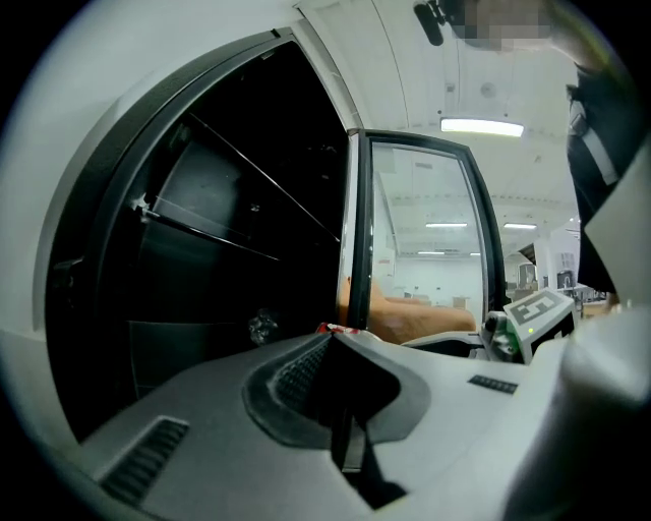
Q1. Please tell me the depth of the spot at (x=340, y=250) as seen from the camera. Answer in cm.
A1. 33.6

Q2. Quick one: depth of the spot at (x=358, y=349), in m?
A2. 0.082

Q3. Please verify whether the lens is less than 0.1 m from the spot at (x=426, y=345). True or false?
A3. false

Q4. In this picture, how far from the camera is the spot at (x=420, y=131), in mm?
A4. 1558

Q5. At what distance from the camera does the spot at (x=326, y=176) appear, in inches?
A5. 15.6

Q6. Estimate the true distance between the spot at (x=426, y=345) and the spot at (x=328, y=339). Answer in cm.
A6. 14.6

